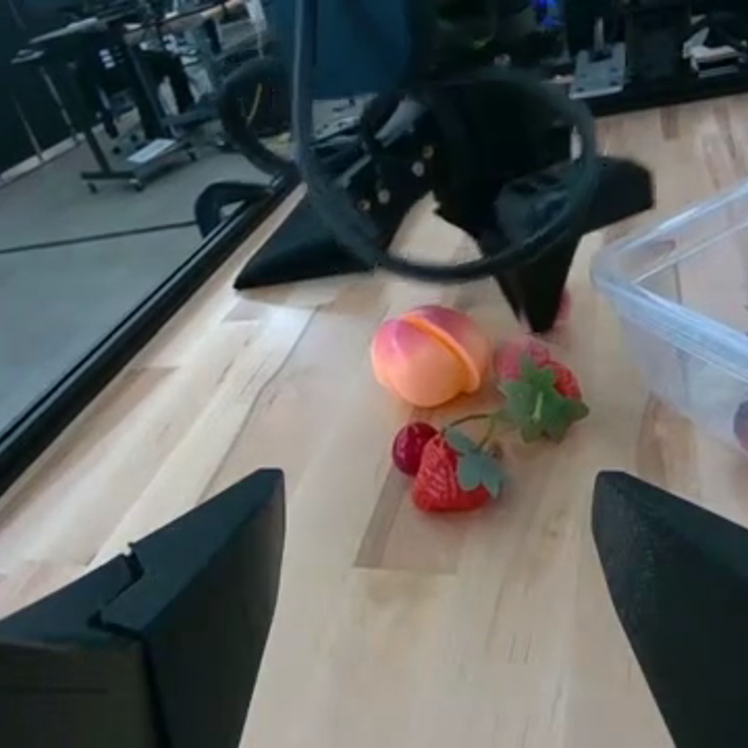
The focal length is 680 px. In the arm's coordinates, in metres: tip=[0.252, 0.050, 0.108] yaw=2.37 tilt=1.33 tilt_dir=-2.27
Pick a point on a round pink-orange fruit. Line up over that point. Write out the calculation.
Round pink-orange fruit: at (424, 356)
Spot straight below the gripper: below the picture
Offset right in the picture ≈ -0.016 m
Offset up in the picture ≈ 0.203 m
Picture right, in the arm's axes = (cos(yaw), sin(yaw)) = (cos(2.37), sin(2.37)) = (-0.717, 0.697)
Picture up, in the arm's axes = (-sin(yaw), cos(yaw)) = (-0.697, -0.717)
Move = offset right × picture right + offset up × picture up = -0.016 × (-0.717, 0.697) + 0.203 × (-0.697, -0.717) = (-0.130, -0.157) m
Goal = tip + move = (0.252, 0.050) + (-0.130, -0.157) = (0.122, -0.107) m
Length of the move = √((-0.130)² + (-0.157)²) = 0.204 m
Lined up before moving (within 0.02 m)? 0.204 ≥ 0.02, so no
